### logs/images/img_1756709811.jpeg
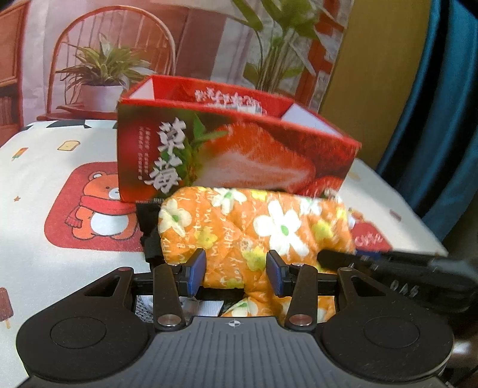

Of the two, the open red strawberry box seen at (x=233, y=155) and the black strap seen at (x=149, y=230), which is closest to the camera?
the black strap
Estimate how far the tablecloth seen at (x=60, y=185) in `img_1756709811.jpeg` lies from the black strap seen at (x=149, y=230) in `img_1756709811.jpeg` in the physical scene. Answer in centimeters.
18.2 centimeters
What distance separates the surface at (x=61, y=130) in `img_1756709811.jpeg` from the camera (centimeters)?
37.8 centimeters
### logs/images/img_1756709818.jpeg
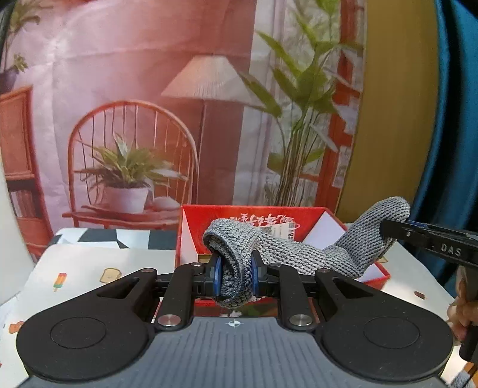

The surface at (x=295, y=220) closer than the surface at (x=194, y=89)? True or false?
true
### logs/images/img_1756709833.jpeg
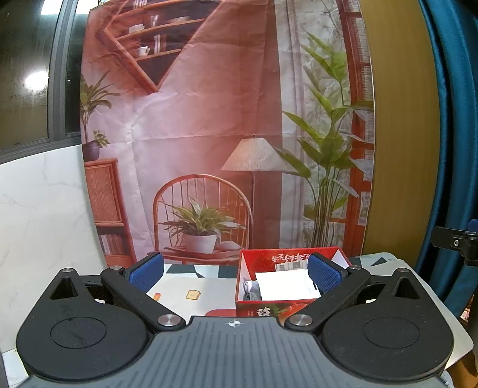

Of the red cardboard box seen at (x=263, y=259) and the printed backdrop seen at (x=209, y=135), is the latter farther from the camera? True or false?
true
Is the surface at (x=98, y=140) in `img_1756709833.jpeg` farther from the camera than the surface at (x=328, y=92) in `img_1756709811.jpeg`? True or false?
true
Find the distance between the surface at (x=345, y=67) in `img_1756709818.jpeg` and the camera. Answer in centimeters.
55.8 centimeters
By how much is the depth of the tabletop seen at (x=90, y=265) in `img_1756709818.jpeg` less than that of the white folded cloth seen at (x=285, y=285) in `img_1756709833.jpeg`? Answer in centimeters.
11.6 centimeters
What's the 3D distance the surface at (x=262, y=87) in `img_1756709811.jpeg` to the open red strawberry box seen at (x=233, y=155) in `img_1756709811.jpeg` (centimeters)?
51.6 centimeters
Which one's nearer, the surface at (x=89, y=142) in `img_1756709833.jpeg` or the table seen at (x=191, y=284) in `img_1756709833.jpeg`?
the table seen at (x=191, y=284) in `img_1756709833.jpeg`
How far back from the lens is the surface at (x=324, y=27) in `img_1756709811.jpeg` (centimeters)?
52.5 centimeters
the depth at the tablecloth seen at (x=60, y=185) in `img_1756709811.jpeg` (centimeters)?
24.8 centimeters
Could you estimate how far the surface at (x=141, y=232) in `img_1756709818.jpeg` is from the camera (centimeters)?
53.9 centimeters
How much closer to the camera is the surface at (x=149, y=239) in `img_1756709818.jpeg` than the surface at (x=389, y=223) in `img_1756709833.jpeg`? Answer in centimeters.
27.8 centimeters
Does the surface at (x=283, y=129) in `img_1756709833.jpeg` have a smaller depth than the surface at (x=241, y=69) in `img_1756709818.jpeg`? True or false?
false
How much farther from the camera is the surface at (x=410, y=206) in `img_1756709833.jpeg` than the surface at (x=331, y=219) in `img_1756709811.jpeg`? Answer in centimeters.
52.6 centimeters
